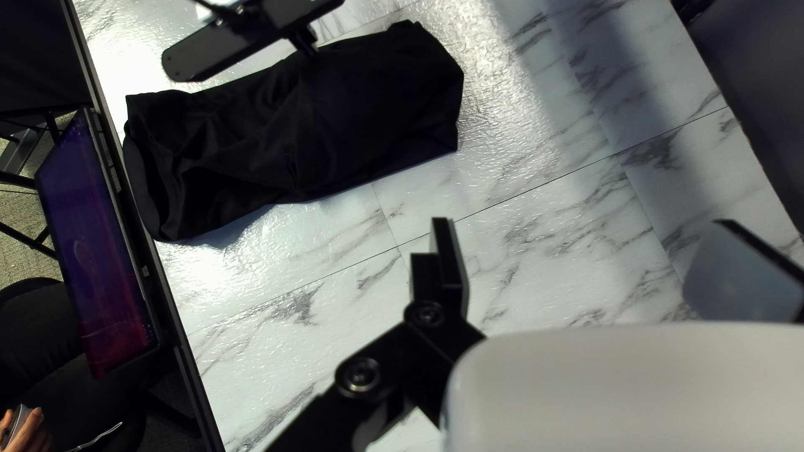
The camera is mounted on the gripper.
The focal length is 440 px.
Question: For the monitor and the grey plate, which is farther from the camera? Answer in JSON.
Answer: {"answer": "monitor"}

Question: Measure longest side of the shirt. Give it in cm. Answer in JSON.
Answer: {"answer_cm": 46}

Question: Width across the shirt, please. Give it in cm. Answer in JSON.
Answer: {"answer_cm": 19}

